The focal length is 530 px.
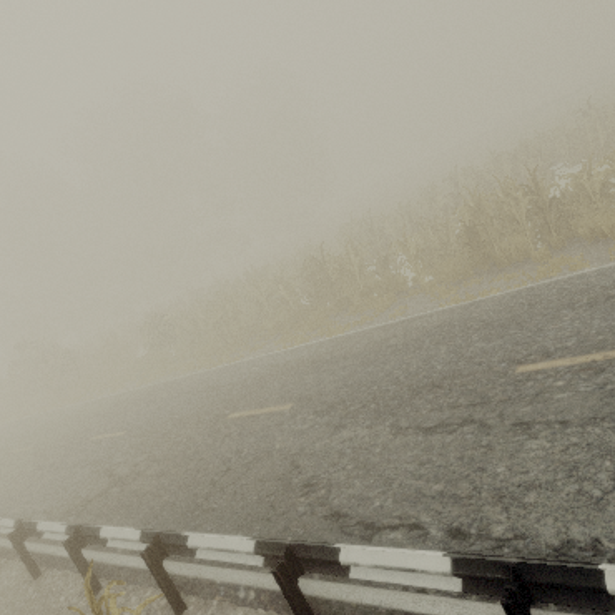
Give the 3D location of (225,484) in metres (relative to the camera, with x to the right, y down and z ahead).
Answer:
(-1.28, 2.69, 8.13)

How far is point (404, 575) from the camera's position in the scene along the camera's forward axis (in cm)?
420

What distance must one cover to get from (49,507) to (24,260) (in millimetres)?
34153

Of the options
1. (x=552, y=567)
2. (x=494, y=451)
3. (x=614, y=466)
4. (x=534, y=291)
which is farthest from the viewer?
(x=534, y=291)

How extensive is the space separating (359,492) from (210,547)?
185 centimetres

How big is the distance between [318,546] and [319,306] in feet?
42.8

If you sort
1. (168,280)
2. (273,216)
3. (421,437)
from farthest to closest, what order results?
(273,216) > (168,280) > (421,437)

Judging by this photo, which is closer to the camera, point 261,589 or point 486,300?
point 261,589

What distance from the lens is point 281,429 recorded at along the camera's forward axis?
9.02m

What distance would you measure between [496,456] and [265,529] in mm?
2854

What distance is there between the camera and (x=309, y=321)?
51.5 ft

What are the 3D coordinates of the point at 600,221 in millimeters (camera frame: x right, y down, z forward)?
(5955, -1777, 11348)

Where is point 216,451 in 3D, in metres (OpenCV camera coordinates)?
(-1.64, 2.54, 9.45)

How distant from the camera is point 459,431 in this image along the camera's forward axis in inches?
258

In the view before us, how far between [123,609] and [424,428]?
13.3 feet

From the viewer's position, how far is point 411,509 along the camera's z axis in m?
5.68

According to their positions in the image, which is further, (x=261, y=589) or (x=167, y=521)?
(x=167, y=521)

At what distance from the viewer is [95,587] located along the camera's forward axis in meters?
7.27

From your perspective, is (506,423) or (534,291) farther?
(534,291)
